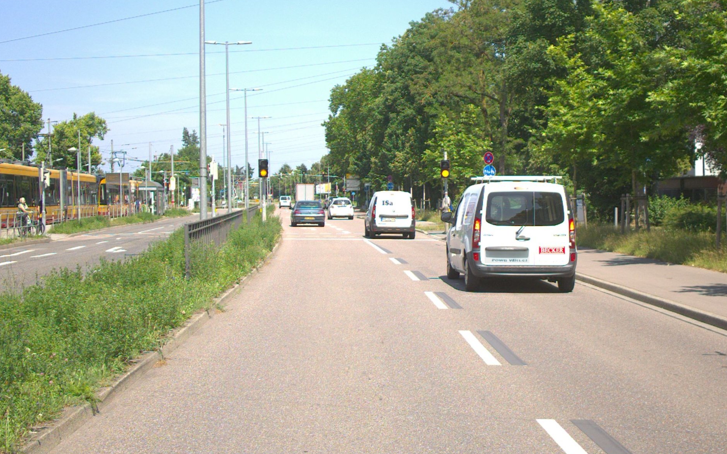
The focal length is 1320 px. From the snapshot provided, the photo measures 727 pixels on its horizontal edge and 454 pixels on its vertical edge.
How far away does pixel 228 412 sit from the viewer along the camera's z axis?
9343 mm

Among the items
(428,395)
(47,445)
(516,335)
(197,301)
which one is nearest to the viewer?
(47,445)

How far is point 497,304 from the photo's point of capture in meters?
18.8

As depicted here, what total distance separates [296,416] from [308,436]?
32.6 inches

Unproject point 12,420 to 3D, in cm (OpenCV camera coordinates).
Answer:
(-205, 112, 772)

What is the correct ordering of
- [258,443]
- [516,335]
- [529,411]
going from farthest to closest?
1. [516,335]
2. [529,411]
3. [258,443]

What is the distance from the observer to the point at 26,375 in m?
8.45

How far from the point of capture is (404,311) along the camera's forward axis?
57.4ft

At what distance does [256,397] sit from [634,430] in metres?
2.97

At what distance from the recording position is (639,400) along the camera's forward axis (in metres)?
10.2

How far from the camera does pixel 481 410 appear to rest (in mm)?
9551

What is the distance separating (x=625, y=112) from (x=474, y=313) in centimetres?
1729

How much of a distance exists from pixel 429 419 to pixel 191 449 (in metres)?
1.90

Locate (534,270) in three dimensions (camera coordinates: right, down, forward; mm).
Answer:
(2617, 656, 20263)

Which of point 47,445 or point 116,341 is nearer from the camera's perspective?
point 47,445

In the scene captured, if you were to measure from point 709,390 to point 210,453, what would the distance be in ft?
15.4

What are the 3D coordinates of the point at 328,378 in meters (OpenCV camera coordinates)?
(-0.30, 1.28, 11.23)

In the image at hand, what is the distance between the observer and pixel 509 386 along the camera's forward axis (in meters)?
10.8

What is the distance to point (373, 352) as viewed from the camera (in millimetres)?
12975

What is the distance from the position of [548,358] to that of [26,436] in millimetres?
6525

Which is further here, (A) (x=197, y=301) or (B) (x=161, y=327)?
(A) (x=197, y=301)

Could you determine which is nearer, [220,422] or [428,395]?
[220,422]

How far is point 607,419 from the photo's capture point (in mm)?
9179
